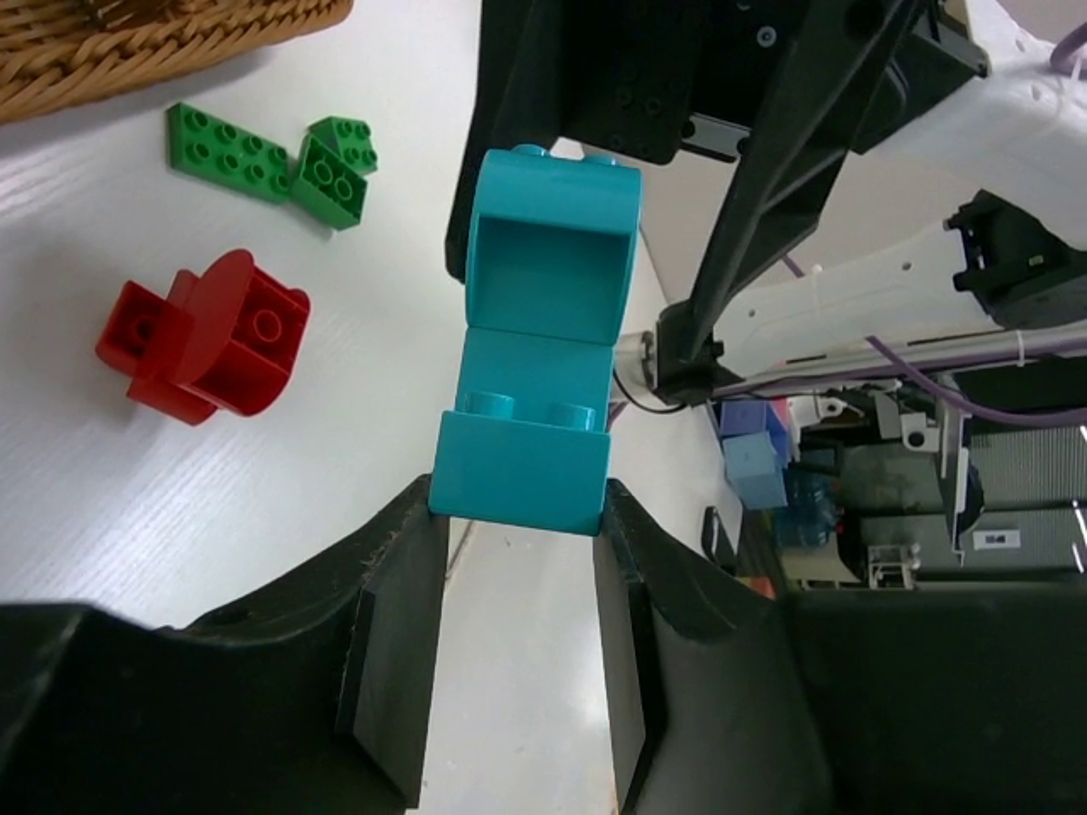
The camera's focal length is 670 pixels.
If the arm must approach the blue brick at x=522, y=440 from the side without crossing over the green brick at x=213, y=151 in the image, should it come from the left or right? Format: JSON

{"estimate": "right"}

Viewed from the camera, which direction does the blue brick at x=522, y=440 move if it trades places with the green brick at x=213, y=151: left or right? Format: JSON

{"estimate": "left"}

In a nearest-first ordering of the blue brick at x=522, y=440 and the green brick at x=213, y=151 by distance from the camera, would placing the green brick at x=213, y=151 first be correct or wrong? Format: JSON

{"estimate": "wrong"}

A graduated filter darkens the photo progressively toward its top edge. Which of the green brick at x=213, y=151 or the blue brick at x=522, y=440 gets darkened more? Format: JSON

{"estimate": "the green brick"}

